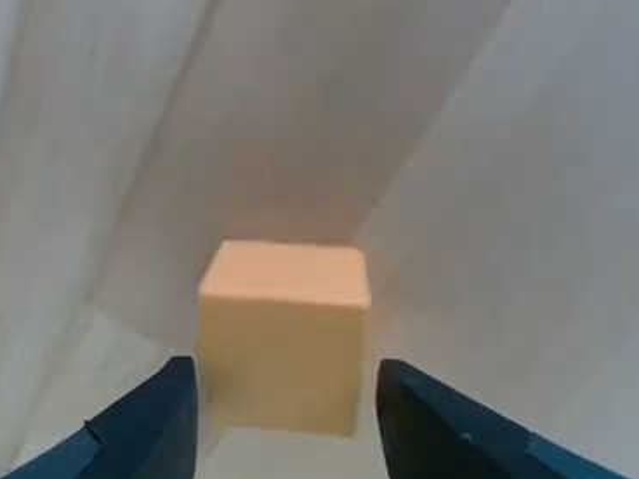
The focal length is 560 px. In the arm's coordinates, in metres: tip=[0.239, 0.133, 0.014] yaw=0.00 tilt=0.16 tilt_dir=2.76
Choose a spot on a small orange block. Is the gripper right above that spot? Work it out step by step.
Small orange block: pixel (282, 334)
Spot straight below the gripper: (289, 389)
Gap right in the image ~ -0.001 m
Gap up in the image ~ 0.014 m
Image right, in the arm's axes = (cos(yaw), sin(yaw)) = (cos(0.00), sin(0.00)) = (1.000, 0.000)
Image up, in the arm's axes = (-sin(yaw), cos(yaw)) = (0.000, 1.000)
Move = gap right * image right + gap up * image up = -0.001 * (1.000, 0.000) + 0.014 * (0.000, 1.000) = (-0.001, 0.014) m
Goal = tip + move = (0.239, 0.133) + (-0.001, 0.014) = (0.238, 0.147) m
Distance to move = sqrt((-0.001)**2 + 0.014**2) = 0.014 m
Lined up (within 0.02 m)? 0.014 < 0.02, so yes
